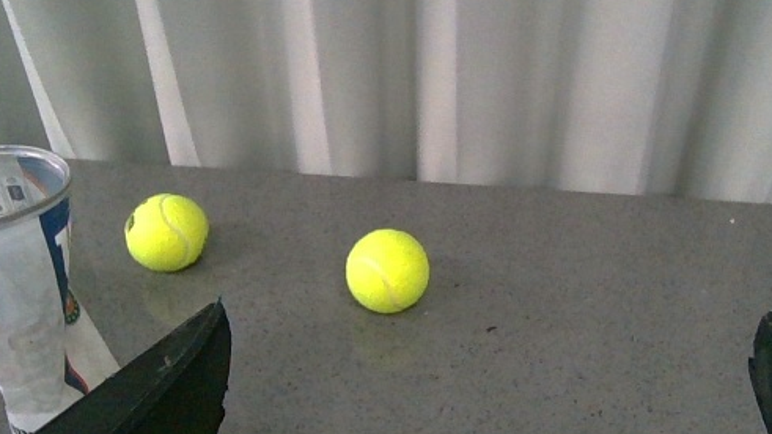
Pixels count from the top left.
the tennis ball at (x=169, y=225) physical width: 3 in
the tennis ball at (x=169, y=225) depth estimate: 21 in
